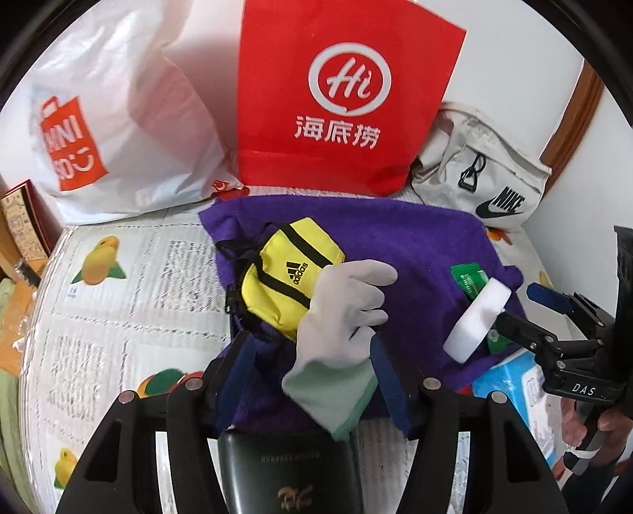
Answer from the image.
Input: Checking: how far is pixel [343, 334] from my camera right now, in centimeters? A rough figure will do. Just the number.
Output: 15
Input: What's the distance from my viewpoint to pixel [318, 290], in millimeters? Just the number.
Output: 168
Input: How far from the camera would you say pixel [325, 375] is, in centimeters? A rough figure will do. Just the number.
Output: 13
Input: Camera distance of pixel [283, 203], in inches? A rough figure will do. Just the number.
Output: 9
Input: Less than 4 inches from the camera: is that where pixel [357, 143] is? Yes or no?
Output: no
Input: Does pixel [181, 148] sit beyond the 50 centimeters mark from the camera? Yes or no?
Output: no
